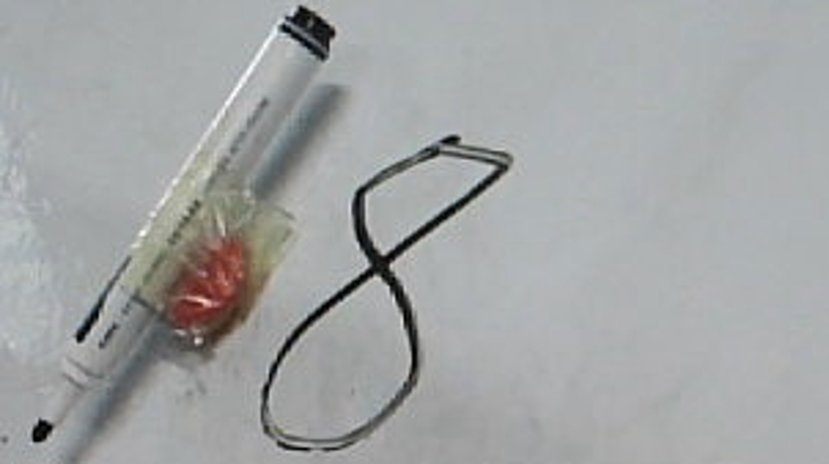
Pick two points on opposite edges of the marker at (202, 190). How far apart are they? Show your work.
Actual size ≈ 13.7 cm
Endpoints: (39, 440), (317, 15)
Size in the image = sqrt((317 - 39)^2 + (440 - 15)^2) = 508 px
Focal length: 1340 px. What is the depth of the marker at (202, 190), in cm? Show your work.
Distance from the camera = focal length * actual size / size in the image = 1340 * 13.7 / 508 = 36.1 cm
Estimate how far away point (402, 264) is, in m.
0.330
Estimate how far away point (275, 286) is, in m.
0.358
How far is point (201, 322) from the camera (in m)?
0.361
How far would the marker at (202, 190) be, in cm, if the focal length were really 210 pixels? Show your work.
Distance from the camera = focal length * actual size / size in the image = 210 * 13.7 / 508 = 5.7 cm
